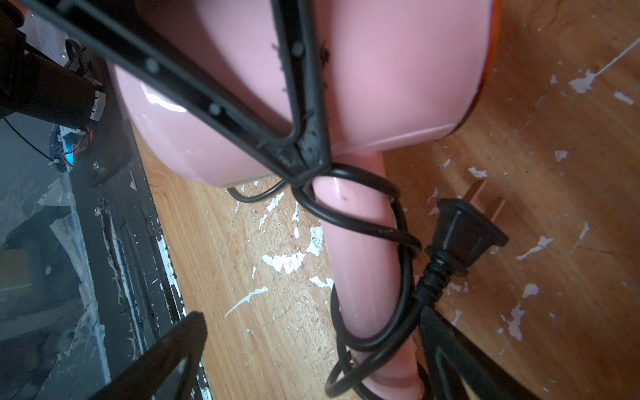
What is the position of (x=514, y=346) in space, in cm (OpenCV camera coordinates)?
(12.1, 8.5, 13.5)

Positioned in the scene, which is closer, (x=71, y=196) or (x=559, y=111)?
(x=559, y=111)

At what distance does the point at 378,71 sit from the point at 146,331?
0.985 ft

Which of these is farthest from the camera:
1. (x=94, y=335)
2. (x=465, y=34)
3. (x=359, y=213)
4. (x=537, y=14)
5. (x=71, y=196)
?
(x=71, y=196)

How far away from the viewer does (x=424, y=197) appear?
0.160 meters

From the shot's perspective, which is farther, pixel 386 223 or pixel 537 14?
pixel 537 14

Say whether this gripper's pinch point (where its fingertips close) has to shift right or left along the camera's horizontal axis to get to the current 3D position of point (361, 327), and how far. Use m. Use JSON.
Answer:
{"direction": "right", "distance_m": 0.021}

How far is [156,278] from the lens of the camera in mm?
234

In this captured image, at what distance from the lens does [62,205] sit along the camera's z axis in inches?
11.79

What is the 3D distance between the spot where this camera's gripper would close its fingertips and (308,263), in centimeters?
8.7

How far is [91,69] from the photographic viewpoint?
30.8 centimetres

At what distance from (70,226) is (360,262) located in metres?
0.387

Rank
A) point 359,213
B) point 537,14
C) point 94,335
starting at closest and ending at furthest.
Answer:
point 359,213
point 537,14
point 94,335

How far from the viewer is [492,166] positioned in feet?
0.488

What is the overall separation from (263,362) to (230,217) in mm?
118

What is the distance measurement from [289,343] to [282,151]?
6.58 inches

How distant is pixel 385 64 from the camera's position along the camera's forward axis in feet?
0.198

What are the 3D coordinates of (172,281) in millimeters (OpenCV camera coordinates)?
(-142, 82, 227)

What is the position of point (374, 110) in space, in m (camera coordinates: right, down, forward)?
(0.018, -0.024, 0.067)

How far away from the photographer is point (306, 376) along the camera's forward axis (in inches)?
6.78

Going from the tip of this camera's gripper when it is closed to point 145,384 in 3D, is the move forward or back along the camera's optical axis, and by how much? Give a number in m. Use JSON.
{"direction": "back", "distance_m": 0.032}

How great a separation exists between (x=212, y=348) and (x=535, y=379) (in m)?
0.233

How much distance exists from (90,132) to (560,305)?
1.552 feet

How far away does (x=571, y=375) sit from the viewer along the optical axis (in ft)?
0.412

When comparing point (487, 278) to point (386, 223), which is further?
point (487, 278)

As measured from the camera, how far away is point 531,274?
0.136 meters

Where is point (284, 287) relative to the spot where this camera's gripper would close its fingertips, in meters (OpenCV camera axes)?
(-0.024, 0.021, 0.091)
